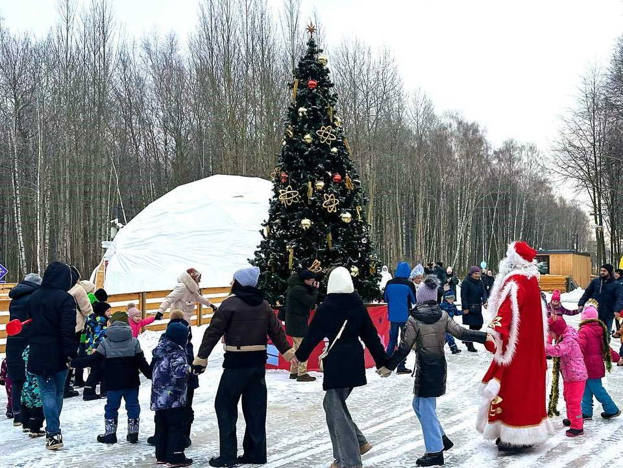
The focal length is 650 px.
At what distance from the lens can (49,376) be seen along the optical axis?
21.0 ft

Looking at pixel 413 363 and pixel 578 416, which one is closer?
pixel 578 416

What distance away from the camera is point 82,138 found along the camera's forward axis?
39781mm

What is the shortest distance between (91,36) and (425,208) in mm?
29306

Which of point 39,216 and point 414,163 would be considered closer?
point 39,216

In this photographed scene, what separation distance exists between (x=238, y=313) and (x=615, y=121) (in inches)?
1097

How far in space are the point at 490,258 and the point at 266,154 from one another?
30.6m

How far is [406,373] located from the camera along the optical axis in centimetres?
1043

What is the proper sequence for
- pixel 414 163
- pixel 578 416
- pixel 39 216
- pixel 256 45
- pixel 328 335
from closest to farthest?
pixel 328 335 → pixel 578 416 → pixel 39 216 → pixel 256 45 → pixel 414 163

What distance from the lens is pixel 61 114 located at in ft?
127

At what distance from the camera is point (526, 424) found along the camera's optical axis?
19.4ft

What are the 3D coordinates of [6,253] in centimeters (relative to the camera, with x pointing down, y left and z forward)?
(131, 2089, 4431)

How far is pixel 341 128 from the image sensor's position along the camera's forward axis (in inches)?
455

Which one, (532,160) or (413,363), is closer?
(413,363)

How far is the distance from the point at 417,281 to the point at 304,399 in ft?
17.2

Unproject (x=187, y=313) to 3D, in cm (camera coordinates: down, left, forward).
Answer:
(122, 191, 991)

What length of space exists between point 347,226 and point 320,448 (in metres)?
5.43

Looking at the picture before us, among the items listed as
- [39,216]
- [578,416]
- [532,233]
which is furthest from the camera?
[532,233]

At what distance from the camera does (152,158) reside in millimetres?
48469

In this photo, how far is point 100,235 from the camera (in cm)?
3956

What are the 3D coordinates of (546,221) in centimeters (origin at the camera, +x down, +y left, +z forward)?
(-131, -2559, 7050)

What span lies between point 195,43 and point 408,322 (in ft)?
130

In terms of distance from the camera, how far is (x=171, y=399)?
5.73 meters
